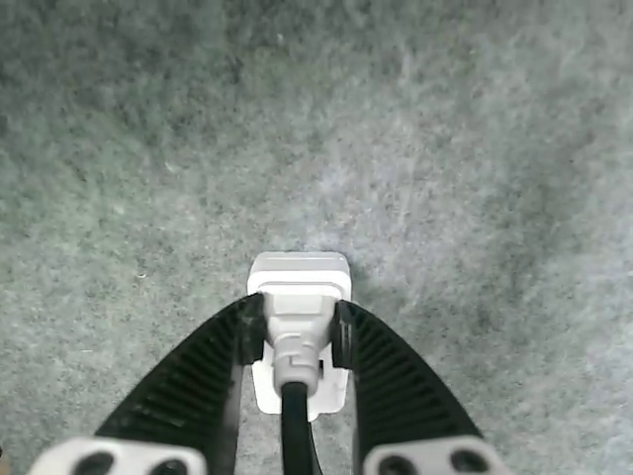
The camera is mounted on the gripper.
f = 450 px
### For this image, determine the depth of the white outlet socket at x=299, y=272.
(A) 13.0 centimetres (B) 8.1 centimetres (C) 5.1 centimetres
(A) 13.0 centimetres

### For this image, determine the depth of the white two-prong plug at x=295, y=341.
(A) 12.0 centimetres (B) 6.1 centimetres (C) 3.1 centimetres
(A) 12.0 centimetres

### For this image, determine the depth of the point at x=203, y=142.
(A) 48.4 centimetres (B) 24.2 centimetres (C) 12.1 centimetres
(C) 12.1 centimetres

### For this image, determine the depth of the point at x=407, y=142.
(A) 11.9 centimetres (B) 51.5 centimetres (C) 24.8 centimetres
(A) 11.9 centimetres

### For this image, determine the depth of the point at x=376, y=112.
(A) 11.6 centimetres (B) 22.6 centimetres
(A) 11.6 centimetres

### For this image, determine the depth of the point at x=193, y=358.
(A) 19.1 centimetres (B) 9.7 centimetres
(B) 9.7 centimetres

